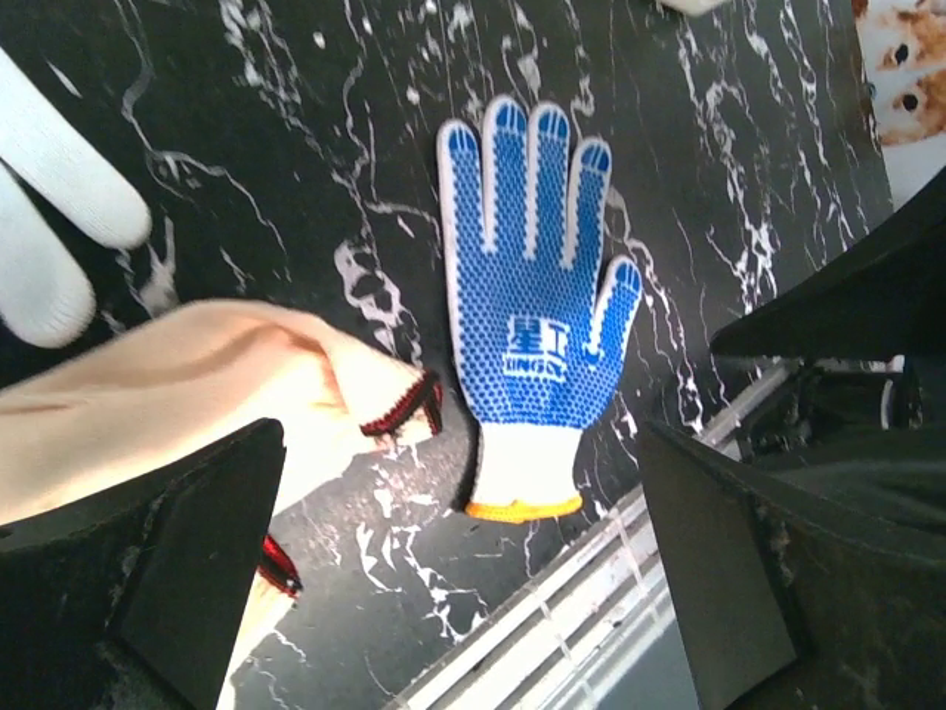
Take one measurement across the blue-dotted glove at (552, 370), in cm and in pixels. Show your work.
Physical span ≈ 21.6 cm
Endpoints: (529, 119), (565, 512)
Span in pixels = √((565 − 529)² + (512 − 119)²) = 395 px
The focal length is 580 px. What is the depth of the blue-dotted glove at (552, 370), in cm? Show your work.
Distance from the camera = focal length × physical span / span in pixels = 580 × 21.6 / 395 = 31.7 cm
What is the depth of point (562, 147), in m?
0.327
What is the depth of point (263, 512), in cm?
13.6
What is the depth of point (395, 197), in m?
0.275
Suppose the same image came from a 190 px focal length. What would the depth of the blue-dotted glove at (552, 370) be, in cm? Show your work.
Distance from the camera = focal length × physical span / span in pixels = 190 × 21.6 / 395 = 10.4 cm
